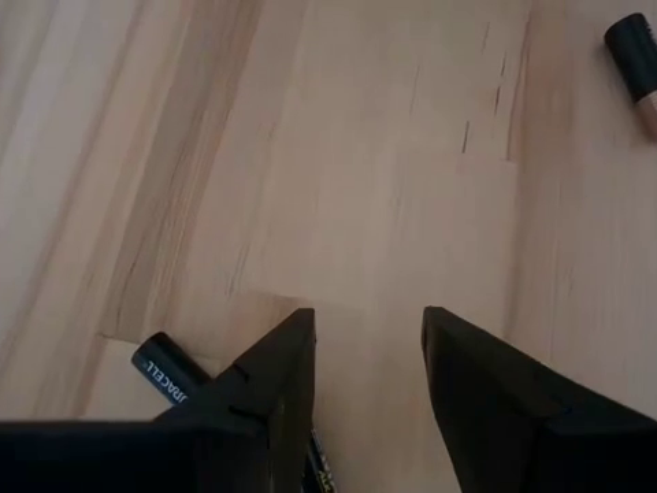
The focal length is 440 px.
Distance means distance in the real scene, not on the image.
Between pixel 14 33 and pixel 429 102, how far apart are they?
174 mm

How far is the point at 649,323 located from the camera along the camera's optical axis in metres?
0.151

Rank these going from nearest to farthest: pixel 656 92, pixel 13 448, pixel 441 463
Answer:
1. pixel 13 448
2. pixel 441 463
3. pixel 656 92

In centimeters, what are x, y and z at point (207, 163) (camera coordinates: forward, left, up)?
(16.7, 4.6, 3.1)

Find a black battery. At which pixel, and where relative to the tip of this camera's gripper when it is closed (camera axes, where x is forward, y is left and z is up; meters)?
(164,375), offset (0.027, 0.060, -0.020)

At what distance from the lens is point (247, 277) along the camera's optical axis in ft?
0.512

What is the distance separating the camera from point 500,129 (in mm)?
170

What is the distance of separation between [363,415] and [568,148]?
0.406 ft

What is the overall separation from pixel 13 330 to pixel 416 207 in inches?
5.87

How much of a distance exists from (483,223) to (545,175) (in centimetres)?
3.1

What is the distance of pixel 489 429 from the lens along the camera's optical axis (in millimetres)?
71

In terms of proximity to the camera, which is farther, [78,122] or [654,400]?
[78,122]

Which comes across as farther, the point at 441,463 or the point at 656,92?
the point at 656,92

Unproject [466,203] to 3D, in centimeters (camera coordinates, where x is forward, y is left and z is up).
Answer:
(16.2, -5.0, 1.6)

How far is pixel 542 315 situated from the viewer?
5.98 inches

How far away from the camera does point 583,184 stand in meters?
0.164

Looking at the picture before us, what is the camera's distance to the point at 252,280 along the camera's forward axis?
15.6 centimetres

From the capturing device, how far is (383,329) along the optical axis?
0.495 feet
